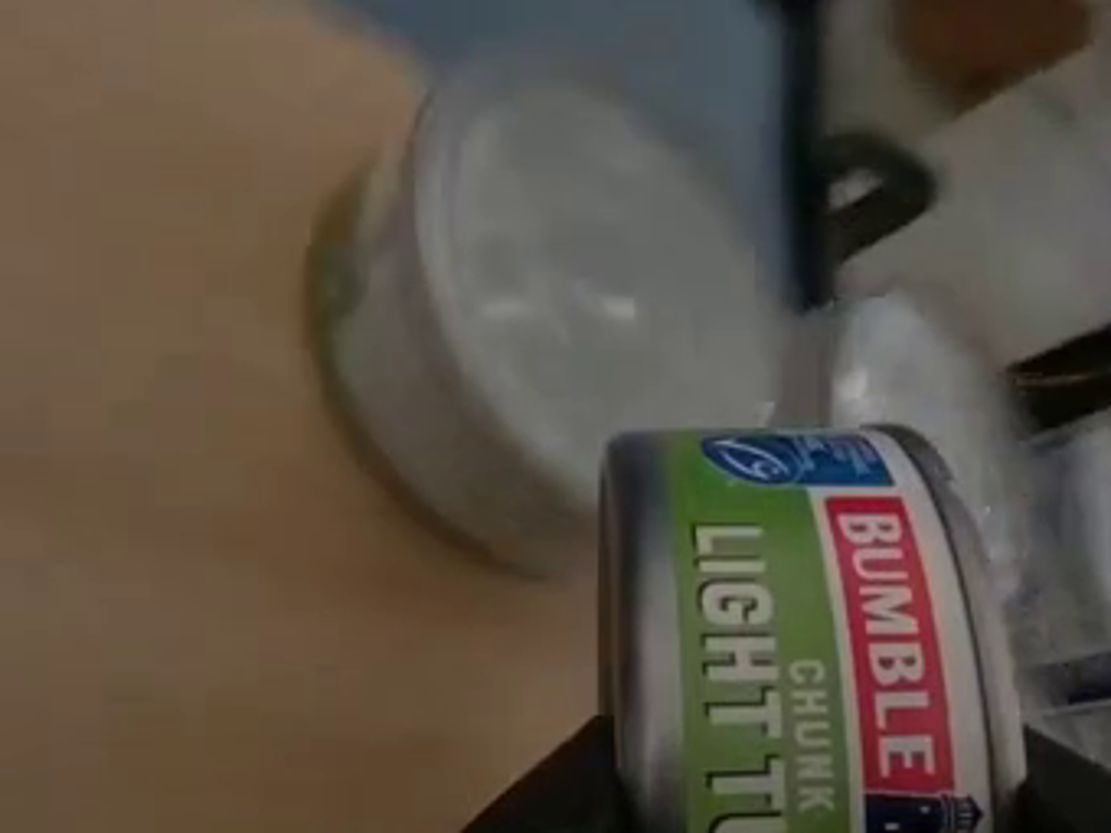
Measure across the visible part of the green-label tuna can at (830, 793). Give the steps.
Real size ≈ 3.1 cm
Opposite edges: (628, 799), (1003, 789)
Size in the image = sqrt((1003 - 628)^2 + (799 - 789)^2) = 375 px
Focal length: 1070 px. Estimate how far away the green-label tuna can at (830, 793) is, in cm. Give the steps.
Depth = focal length * real size / size in the image = 1070 * 3.1 / 375 = 8.8 cm
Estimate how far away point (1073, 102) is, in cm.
333.0
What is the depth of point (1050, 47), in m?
2.58
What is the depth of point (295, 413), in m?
0.16
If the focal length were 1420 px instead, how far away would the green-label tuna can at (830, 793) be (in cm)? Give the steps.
Depth = focal length * real size / size in the image = 1420 * 3.1 / 375 = 11.7 cm
